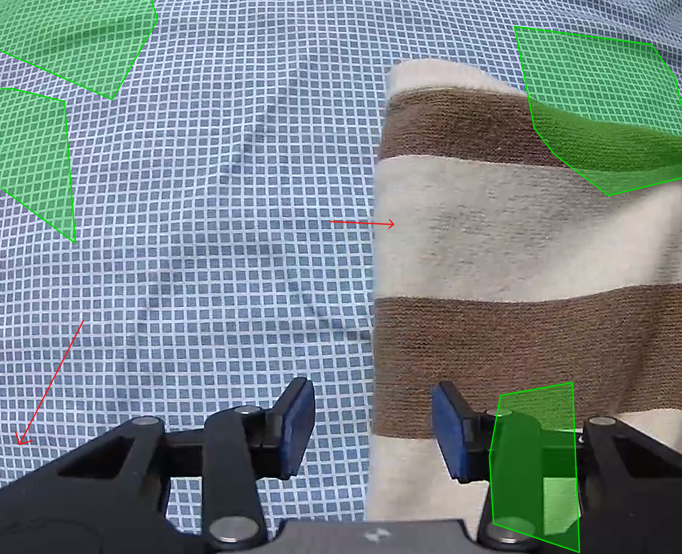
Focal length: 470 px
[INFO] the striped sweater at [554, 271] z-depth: 245 millimetres
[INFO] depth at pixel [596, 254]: 247 millimetres
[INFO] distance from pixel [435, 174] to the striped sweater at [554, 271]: 86 millimetres
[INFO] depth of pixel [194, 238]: 258 millimetres
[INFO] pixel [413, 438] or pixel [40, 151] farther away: Pixel [40, 151]
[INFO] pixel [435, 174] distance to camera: 241 millimetres
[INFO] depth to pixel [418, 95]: 248 millimetres
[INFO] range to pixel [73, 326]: 241 millimetres
